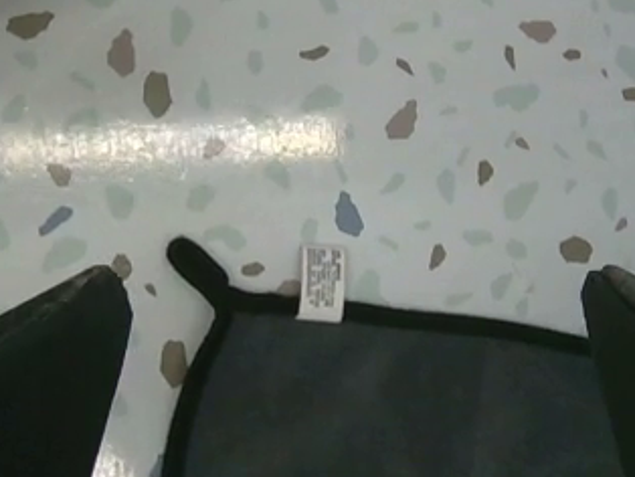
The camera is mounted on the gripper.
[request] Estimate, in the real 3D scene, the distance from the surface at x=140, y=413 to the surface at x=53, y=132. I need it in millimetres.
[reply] ~128 mm
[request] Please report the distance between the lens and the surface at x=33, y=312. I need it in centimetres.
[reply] ~11.8 cm
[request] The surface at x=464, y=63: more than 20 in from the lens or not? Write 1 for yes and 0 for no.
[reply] 0
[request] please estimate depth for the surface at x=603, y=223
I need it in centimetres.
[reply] ~41.0 cm
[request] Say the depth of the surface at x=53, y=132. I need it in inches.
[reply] ~13.6 in
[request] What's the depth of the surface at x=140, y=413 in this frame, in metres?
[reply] ~0.357 m
